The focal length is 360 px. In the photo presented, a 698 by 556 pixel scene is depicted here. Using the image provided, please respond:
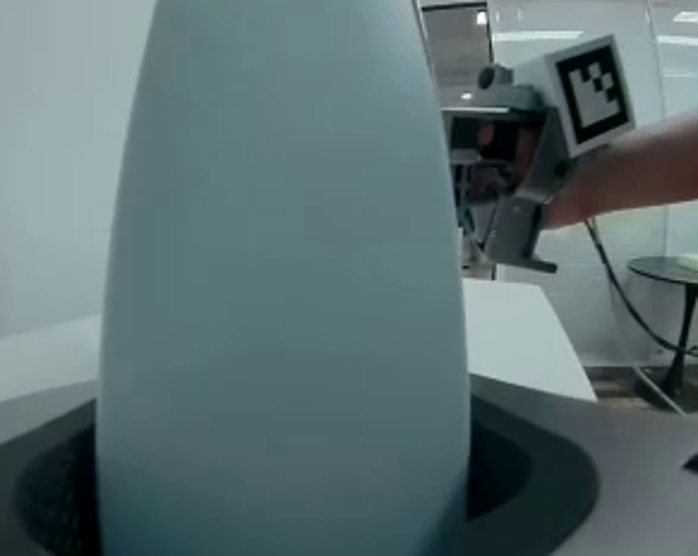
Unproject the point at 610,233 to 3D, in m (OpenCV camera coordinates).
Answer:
(1.672, -0.217, 2.126)

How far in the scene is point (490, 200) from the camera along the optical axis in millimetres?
236

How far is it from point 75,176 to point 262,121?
606mm

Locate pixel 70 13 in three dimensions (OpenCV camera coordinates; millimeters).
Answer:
(-450, -424, 381)

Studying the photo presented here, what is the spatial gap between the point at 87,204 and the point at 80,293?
0.527 feet

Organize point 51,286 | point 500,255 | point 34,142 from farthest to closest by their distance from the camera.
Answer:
1. point 51,286
2. point 34,142
3. point 500,255

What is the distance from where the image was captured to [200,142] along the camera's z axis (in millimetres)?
75

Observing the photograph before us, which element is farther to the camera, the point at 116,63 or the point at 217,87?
the point at 116,63

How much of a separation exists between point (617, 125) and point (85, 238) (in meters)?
0.714

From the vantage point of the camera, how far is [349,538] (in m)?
0.076

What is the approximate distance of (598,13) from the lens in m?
1.773

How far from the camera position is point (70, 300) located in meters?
0.521

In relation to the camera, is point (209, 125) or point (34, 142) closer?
point (209, 125)

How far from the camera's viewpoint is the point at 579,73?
189 millimetres

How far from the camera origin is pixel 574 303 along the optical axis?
7.590ft

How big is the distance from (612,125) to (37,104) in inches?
26.99

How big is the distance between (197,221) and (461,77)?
2.851 meters

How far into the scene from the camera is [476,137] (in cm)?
20.9

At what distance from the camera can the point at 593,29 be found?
5.976ft

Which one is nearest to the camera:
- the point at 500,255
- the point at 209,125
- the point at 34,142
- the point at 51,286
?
the point at 209,125

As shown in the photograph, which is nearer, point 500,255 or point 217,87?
point 217,87

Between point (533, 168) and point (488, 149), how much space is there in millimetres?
32

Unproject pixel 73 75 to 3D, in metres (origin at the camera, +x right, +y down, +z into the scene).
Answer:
(-0.451, -0.322, 0.426)
